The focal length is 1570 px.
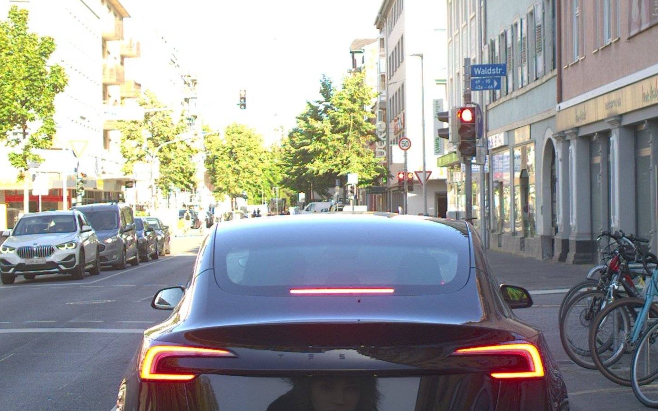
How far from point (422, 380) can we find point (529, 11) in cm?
4318

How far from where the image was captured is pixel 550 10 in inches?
1680

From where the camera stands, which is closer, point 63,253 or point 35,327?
point 35,327

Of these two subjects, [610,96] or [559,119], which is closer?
[610,96]

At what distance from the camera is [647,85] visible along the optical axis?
3052cm

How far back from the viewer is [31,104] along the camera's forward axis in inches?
1740

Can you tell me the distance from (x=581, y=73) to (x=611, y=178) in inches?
117

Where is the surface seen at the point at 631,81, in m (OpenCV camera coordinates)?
(6.20, -2.53, 32.17)

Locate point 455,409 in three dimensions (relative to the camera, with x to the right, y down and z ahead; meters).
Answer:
(0.46, 0.73, 5.65)

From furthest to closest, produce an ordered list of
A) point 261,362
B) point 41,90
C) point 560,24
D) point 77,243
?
point 41,90 > point 560,24 > point 77,243 > point 261,362

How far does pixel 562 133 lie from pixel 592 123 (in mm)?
5364

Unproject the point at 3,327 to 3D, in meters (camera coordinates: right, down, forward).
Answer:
(-4.11, 1.54, 19.84)

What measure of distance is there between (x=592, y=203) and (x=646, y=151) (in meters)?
5.12

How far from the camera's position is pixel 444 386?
5.69m

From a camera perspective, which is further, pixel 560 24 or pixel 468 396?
pixel 560 24

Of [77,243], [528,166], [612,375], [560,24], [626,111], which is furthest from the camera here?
[528,166]

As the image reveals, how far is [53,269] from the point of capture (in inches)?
1356

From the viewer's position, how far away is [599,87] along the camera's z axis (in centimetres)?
3621

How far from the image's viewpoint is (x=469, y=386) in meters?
5.73

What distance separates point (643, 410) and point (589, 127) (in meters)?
26.3

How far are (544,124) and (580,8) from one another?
21.1ft

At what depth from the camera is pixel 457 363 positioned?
5.72 metres

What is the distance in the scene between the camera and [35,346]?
17.0 metres
